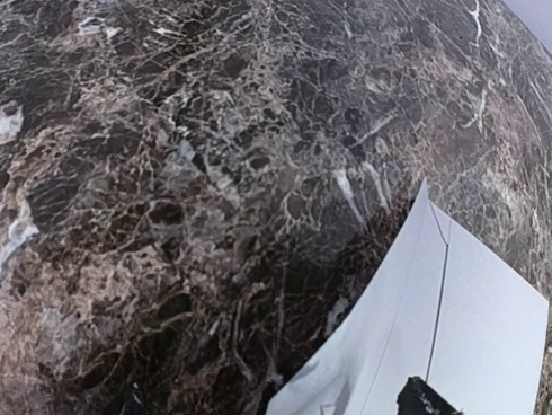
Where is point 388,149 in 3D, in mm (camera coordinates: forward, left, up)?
(170, -51, 26)

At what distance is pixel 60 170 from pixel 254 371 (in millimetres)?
88

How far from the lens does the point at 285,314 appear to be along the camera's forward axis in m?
0.12

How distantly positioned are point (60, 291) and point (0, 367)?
3.0cm

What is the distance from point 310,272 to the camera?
5.23 inches

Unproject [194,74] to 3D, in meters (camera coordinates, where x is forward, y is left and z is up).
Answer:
(0.142, 0.032, 0.051)

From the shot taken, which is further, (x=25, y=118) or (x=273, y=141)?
(x=273, y=141)

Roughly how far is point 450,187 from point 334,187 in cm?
7.1

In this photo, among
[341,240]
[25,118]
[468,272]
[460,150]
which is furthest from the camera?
[460,150]

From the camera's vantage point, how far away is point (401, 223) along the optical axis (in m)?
0.16

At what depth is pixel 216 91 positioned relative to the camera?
0.14 metres

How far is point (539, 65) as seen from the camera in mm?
320

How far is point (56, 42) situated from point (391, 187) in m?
0.15

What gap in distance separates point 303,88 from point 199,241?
3.28 inches

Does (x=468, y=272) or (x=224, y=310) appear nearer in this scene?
(x=224, y=310)

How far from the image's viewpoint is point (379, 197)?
0.16 meters

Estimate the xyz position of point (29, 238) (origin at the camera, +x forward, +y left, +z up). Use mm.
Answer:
(99, 73, -10)

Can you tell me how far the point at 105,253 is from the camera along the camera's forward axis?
108mm

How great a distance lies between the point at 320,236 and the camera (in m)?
0.14

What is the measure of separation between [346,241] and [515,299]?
11.0cm

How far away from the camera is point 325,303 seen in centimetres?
13.1

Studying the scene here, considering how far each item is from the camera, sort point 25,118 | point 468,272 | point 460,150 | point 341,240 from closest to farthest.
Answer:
point 25,118
point 341,240
point 468,272
point 460,150

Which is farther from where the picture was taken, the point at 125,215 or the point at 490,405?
the point at 490,405
